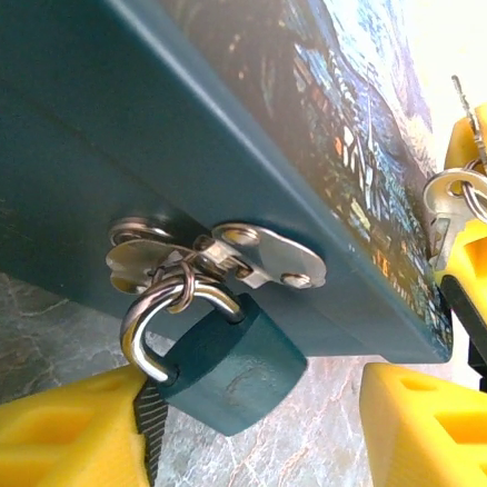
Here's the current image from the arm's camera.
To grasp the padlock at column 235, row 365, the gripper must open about 2.4 centimeters.
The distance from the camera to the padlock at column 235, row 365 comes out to 8.0 centimeters.
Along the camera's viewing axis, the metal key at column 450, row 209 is 10.1 centimeters out.
